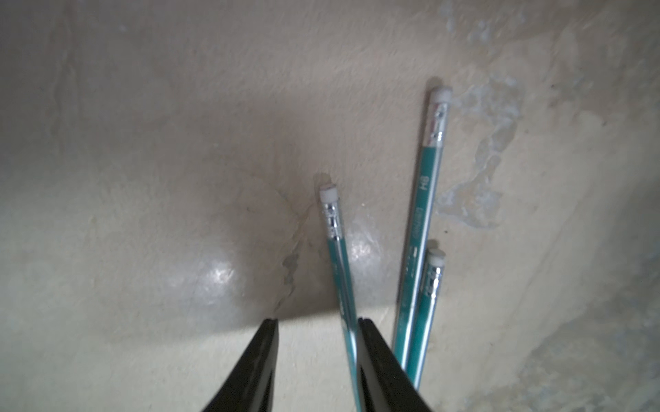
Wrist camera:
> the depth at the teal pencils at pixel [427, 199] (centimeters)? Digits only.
8.8
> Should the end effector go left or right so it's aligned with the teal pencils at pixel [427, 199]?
right
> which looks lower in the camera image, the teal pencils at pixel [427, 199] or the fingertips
the fingertips
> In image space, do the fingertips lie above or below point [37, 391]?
above
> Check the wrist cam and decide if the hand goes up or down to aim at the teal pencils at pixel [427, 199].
up
